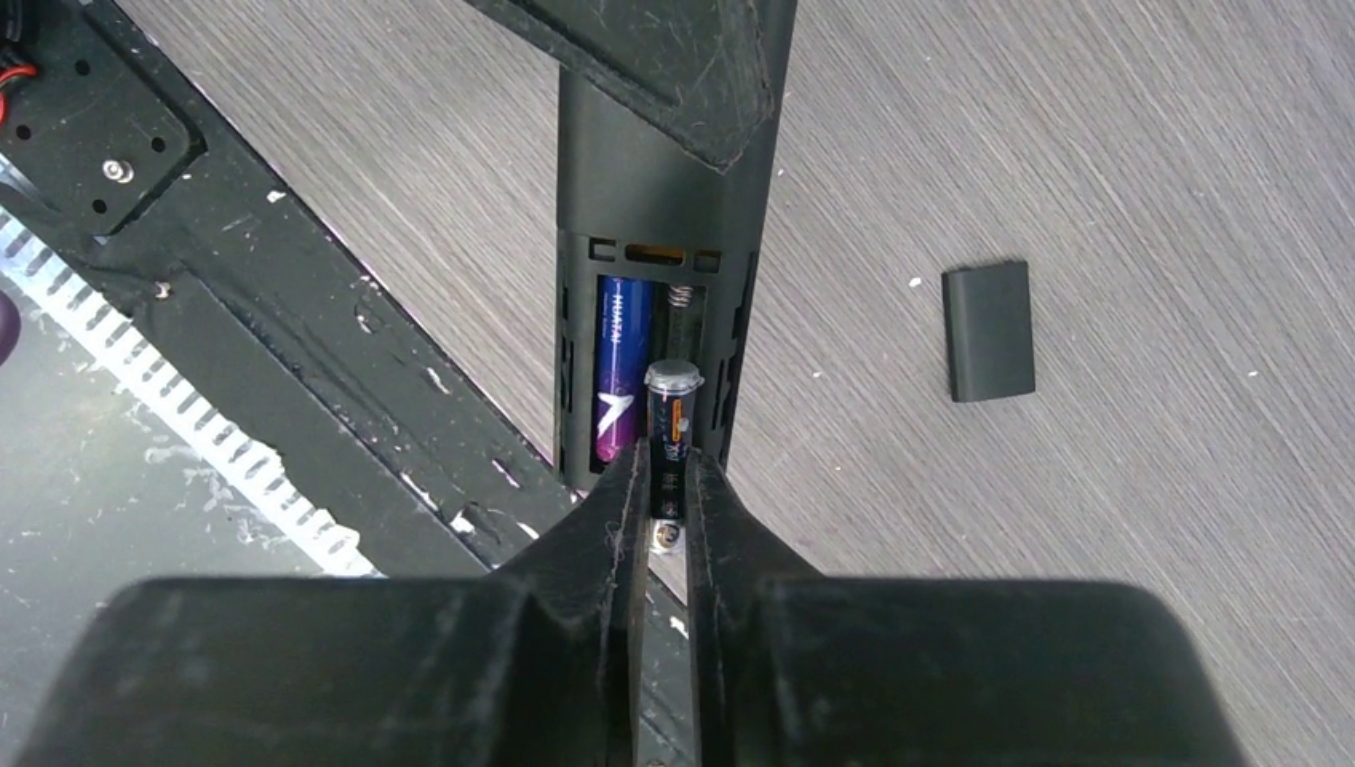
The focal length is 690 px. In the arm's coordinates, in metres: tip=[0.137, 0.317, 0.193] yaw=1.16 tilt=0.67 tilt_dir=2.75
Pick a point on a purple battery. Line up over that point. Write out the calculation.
Purple battery: pixel (628, 294)
Going straight down, the gripper lands at: (680, 341)
Error right in the picture ≈ -0.007 m
Error up in the picture ≈ 0.036 m
Picture right, in the arm's axes = (cos(yaw), sin(yaw)) = (cos(1.16), sin(1.16)) = (0.399, 0.917)
Picture up, in the arm's axes = (-sin(yaw), cos(yaw)) = (-0.917, 0.399)
Move = error right * picture right + error up * picture up = -0.007 * (0.399, 0.917) + 0.036 * (-0.917, 0.399) = (-0.036, 0.008) m
Goal = tip + move = (0.137, 0.317) + (-0.036, 0.008) = (0.101, 0.325) m
Length of the move = sqrt((-0.036)^2 + 0.008^2) = 0.037 m
Lined up before moving (within 0.02 m)? 0.037 >= 0.02, so no
